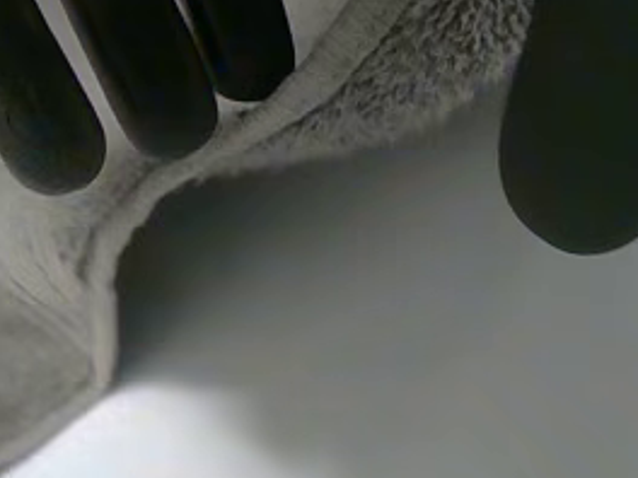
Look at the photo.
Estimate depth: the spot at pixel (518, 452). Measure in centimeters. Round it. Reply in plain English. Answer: The spot at pixel (518, 452) lies at roughly 28 centimeters from the camera.
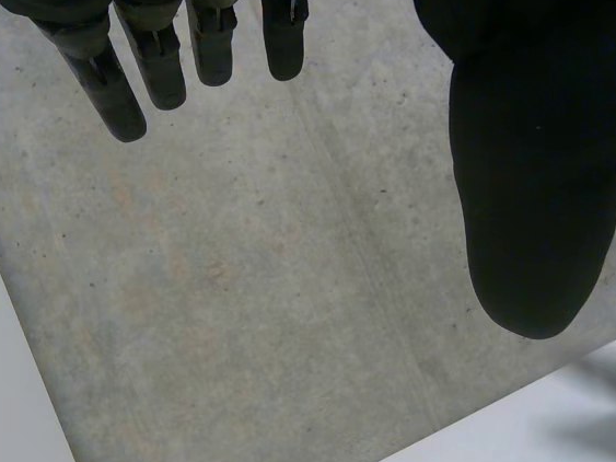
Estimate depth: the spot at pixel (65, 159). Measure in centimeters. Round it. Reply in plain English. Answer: The spot at pixel (65, 159) lies at roughly 71 centimeters from the camera.
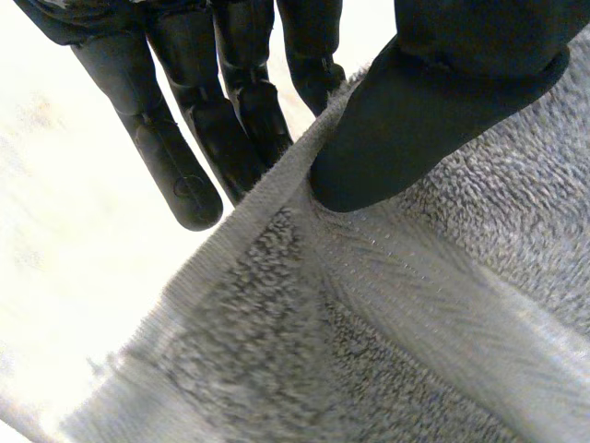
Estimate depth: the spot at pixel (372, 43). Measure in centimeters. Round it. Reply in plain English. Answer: The spot at pixel (372, 43) lies at roughly 66 centimeters from the camera.
